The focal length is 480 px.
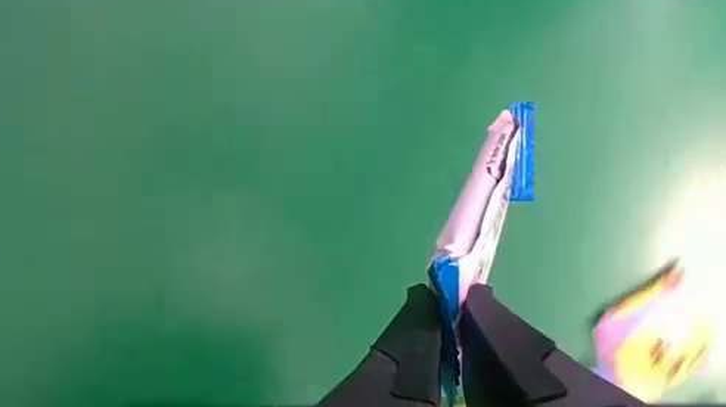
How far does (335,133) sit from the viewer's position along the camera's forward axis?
22.9 centimetres

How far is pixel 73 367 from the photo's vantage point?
0.214 meters

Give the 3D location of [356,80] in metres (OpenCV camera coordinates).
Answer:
(-0.002, -0.057, 0.228)

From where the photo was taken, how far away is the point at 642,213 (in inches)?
11.31

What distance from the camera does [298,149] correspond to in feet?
0.741

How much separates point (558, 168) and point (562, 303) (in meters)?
0.083

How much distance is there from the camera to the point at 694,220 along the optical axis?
0.300 meters

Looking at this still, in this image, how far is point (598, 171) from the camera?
27.4 centimetres

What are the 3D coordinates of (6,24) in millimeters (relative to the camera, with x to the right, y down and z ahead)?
(-130, -66, 192)

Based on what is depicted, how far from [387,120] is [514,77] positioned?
7.5cm

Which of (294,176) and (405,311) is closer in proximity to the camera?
(405,311)

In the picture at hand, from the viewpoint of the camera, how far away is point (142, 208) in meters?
0.213

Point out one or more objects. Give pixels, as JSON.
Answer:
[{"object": "narrow white-and-blue candy bar", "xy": [484, 182]}]

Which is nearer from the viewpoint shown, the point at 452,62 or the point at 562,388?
the point at 562,388

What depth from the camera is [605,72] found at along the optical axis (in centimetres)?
26.5

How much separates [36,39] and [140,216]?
0.247 ft

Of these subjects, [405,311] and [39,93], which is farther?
[39,93]

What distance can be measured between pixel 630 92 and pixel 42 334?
12.70 inches
